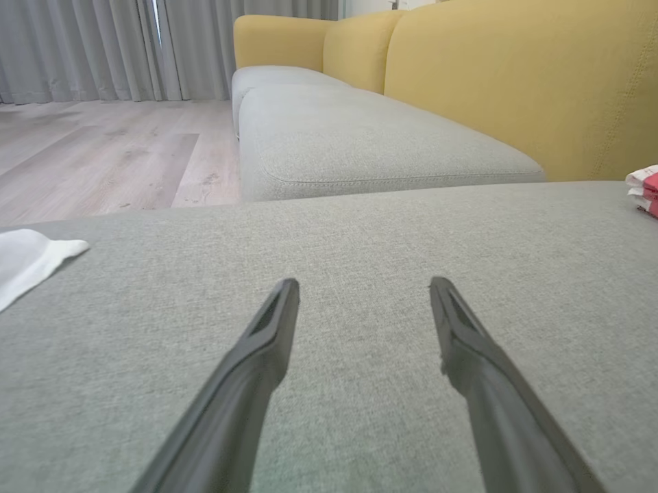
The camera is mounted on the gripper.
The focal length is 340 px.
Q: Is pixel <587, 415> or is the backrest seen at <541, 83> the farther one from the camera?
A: backrest seen at <541, 83>
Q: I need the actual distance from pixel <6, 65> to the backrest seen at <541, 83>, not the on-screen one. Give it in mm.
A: 3864
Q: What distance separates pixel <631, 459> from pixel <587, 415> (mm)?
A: 19
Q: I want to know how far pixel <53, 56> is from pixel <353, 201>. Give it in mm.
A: 3727
